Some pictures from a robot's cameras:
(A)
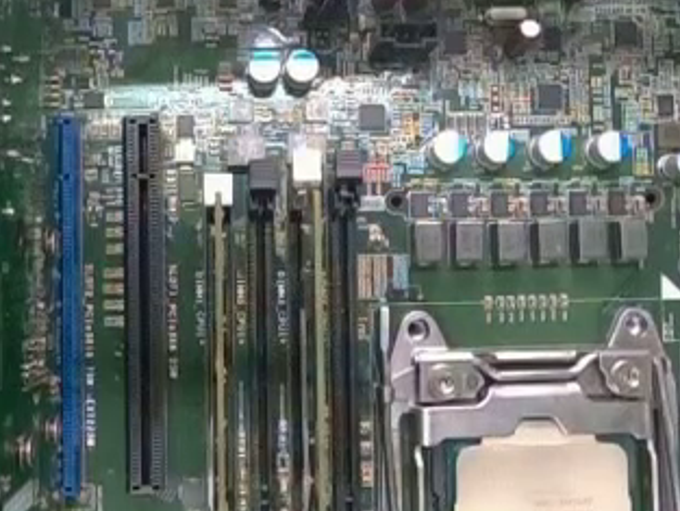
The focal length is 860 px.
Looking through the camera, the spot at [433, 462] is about 21.5 cm away.
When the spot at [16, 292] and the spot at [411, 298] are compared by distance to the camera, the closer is the spot at [16, 292].
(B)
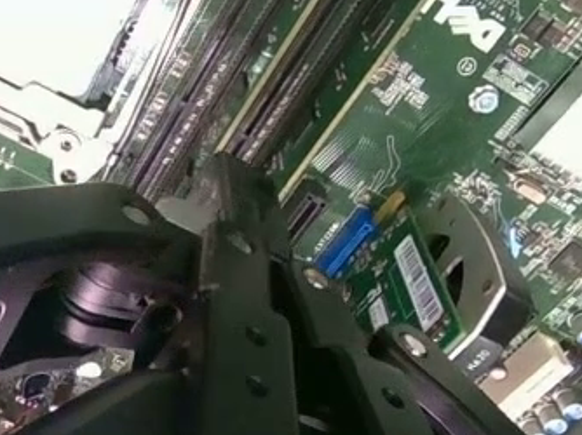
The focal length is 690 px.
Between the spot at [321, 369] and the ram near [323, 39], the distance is 10.8 cm.
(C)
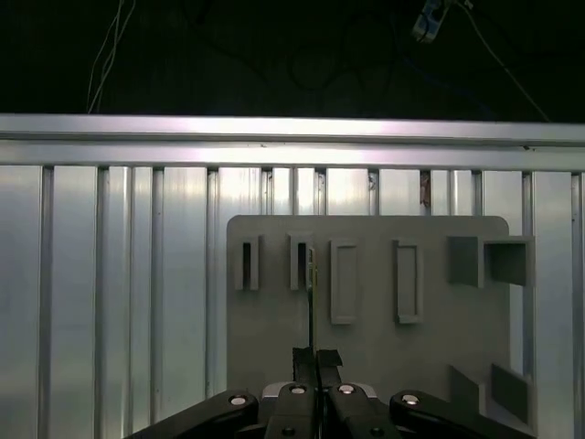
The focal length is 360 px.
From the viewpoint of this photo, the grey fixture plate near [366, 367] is 25.9 cm away.
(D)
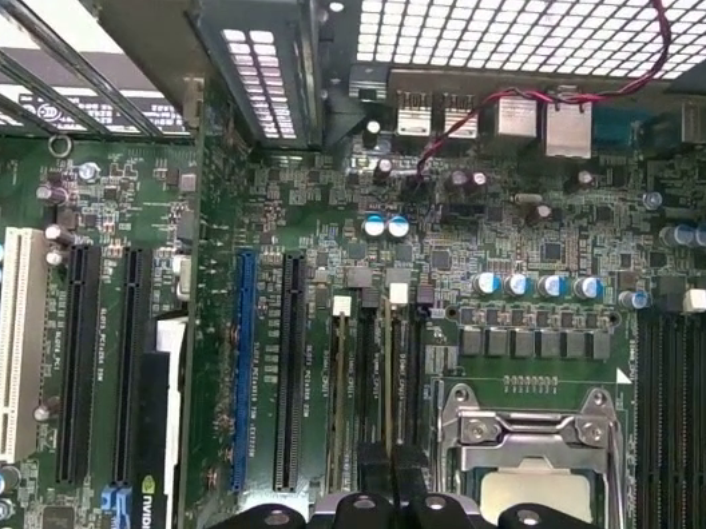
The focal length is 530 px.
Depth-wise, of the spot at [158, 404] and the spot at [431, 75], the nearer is the spot at [158, 404].
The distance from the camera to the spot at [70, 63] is 14.5 cm.
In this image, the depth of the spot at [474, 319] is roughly 21.3 cm.
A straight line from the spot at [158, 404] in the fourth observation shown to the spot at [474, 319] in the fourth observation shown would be 12.5 cm long.
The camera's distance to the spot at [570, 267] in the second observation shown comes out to 23.8 cm.
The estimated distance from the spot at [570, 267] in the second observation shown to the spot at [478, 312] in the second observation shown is 9.1 cm.
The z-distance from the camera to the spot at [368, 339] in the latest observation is 20.8 cm.
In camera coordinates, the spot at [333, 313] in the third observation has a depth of 24.9 cm.
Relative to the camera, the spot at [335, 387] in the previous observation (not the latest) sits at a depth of 11.7 cm.
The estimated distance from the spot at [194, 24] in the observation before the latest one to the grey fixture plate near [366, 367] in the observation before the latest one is 115.9 cm.
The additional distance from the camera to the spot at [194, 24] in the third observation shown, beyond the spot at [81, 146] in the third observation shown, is 83.6 cm.
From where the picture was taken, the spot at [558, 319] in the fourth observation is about 21.4 cm away.
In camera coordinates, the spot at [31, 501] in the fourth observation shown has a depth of 20.3 cm.
